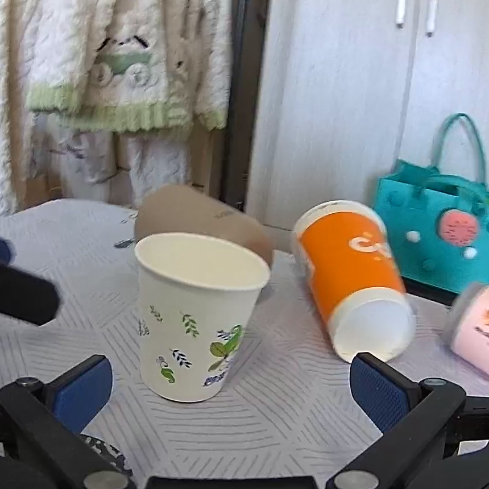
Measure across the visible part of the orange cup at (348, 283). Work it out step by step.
Real size: about 6.9 cm
Edges: (312, 296), (396, 268)
Size in pixels = sqrt((396 - 312)^2 + (296 - 268)^2) = 89 px
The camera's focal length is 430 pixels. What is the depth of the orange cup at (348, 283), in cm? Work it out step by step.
Depth = focal length * real size / size in pixels = 430 * 6.9 / 89 = 33.3 cm
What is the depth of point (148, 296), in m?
0.22
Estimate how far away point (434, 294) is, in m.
0.79
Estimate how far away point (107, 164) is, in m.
1.36
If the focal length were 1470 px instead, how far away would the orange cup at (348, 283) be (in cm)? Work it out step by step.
Depth = focal length * real size / size in pixels = 1470 * 6.9 / 89 = 114.0 cm
